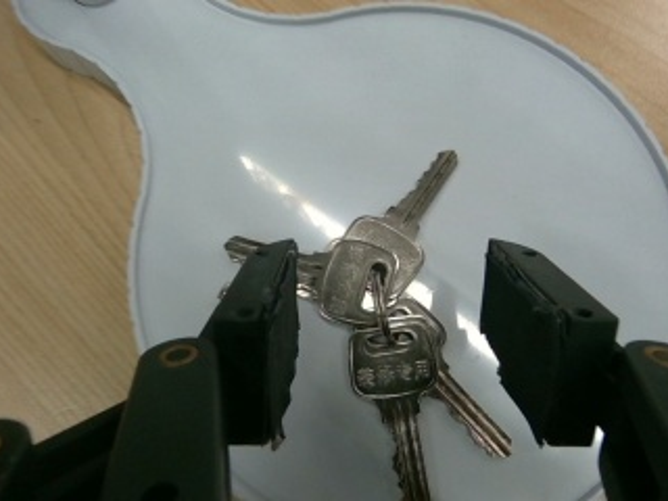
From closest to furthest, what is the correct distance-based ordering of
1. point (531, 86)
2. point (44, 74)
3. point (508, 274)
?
point (508, 274) < point (531, 86) < point (44, 74)

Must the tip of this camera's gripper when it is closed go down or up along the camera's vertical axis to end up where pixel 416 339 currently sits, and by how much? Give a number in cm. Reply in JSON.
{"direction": "down", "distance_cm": 1.9}

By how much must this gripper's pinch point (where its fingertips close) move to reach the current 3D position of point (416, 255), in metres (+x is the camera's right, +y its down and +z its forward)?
(0.011, -0.005, 0.022)

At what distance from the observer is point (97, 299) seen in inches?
5.90

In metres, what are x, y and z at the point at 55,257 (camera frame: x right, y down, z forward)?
(-0.092, 0.002, 0.154)

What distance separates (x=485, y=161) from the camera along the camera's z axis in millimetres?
142

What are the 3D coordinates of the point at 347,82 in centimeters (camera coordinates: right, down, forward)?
(0.5, -5.6, 15.1)

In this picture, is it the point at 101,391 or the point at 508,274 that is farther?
the point at 101,391

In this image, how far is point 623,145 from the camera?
13.9cm

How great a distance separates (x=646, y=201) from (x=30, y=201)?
20.1 cm

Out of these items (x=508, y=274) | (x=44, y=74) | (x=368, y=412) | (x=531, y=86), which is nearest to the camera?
(x=508, y=274)

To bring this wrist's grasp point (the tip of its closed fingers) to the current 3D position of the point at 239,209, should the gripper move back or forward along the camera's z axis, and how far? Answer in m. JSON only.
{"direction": "forward", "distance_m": 0.029}

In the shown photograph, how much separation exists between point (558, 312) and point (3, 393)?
6.35 inches

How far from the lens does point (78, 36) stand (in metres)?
0.157

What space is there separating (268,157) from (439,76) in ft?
0.206

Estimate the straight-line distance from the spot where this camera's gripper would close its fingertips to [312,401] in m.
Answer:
0.043

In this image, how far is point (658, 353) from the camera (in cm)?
6.4

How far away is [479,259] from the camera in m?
0.135

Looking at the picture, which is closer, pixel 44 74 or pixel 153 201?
pixel 153 201

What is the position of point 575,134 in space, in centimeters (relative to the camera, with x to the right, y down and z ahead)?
(7.7, -3.7, 14.1)

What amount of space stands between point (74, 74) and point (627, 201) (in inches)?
7.68

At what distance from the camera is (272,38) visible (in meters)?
0.155

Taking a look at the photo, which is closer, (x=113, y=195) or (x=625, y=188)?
(x=625, y=188)

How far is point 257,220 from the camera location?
0.140 meters

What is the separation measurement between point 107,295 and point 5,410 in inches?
1.78

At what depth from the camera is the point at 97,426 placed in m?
0.063

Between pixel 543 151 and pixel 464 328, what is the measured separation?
0.206 feet
